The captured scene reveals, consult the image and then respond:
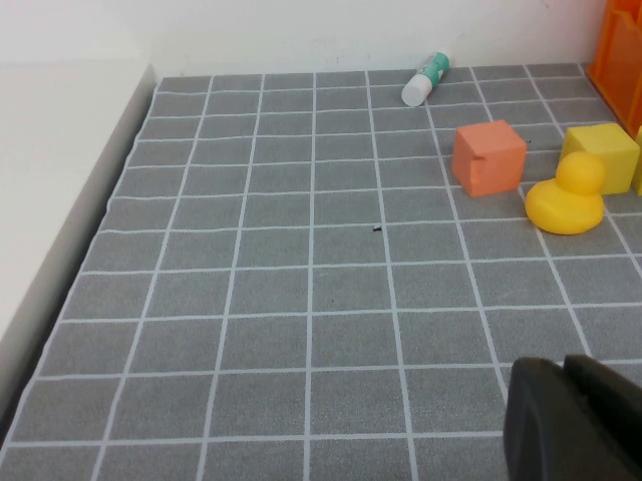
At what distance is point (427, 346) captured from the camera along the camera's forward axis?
1.053 ft

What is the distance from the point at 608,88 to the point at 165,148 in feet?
1.198

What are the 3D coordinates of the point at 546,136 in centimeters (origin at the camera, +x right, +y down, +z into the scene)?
(17.6, -8.6, 47.0)

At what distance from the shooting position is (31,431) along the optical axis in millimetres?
295

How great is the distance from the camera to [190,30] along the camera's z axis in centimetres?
56.5

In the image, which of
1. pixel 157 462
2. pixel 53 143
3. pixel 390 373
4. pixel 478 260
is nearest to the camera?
pixel 157 462

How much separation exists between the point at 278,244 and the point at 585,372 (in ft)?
0.979

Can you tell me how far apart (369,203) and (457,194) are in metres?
0.061

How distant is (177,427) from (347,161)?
24.3 centimetres

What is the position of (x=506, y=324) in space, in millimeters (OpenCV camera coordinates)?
(102, 41, 330)

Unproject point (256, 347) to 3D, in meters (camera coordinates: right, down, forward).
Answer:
(-0.033, 0.053, 0.327)

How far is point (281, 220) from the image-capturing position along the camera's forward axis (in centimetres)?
40.9

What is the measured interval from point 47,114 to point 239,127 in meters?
0.166

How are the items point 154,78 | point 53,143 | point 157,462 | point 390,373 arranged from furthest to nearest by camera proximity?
point 154,78
point 53,143
point 390,373
point 157,462

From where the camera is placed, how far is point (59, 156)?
46.9cm

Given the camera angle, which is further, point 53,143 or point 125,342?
point 53,143

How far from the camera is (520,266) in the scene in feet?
1.192

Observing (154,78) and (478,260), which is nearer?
(478,260)

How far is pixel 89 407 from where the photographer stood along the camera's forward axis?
0.304 meters

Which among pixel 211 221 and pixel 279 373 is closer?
pixel 279 373

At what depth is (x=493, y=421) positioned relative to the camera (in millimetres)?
286

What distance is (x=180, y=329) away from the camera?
340 millimetres

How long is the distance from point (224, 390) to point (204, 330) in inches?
1.72
